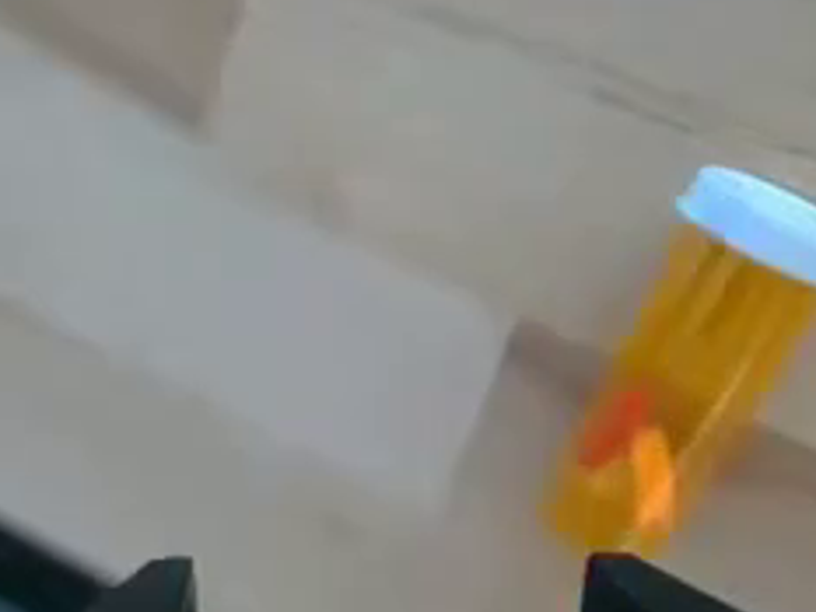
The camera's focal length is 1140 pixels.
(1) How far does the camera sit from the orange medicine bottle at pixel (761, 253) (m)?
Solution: 0.171m
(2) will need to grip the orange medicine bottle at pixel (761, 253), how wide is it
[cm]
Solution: 2.4cm
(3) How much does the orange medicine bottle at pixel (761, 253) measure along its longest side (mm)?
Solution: 68mm
